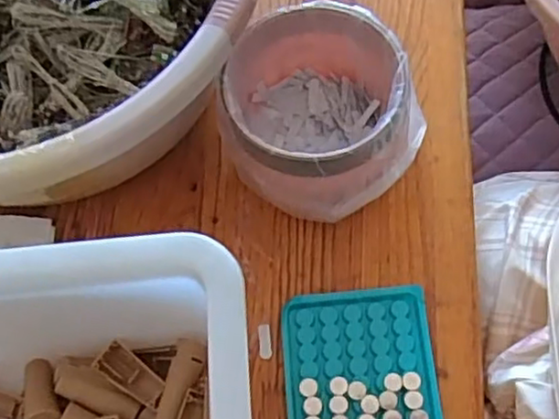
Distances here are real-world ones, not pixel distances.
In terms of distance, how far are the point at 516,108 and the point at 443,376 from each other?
29.2 cm

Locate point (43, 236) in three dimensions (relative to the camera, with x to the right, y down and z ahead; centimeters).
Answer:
(-16.5, 1.9, 47.0)

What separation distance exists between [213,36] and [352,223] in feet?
0.535

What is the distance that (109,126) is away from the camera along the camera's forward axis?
1.181ft

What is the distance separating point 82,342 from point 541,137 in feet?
1.379

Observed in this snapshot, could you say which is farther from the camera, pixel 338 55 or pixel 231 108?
pixel 338 55

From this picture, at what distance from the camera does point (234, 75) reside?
464mm

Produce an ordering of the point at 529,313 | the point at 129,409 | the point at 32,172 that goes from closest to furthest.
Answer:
1. the point at 32,172
2. the point at 129,409
3. the point at 529,313

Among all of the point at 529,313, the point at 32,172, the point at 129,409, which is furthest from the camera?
the point at 529,313

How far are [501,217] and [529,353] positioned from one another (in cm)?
10.1

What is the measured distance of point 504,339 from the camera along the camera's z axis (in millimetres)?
450

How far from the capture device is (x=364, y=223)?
459 mm

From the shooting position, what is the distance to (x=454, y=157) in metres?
0.477

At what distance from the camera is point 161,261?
33.3cm

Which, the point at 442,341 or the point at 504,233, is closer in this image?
the point at 442,341

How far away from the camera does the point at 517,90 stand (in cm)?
60.2

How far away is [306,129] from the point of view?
480 mm

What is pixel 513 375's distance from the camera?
430 mm

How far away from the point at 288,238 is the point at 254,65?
125 millimetres

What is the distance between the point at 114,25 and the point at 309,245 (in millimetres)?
190

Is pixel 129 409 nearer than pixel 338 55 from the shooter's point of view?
Yes

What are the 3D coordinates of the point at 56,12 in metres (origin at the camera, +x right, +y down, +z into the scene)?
(-0.133, -0.118, 0.402)

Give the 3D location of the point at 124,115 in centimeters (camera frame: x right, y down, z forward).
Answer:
(-8.4, -5.1, 36.3)
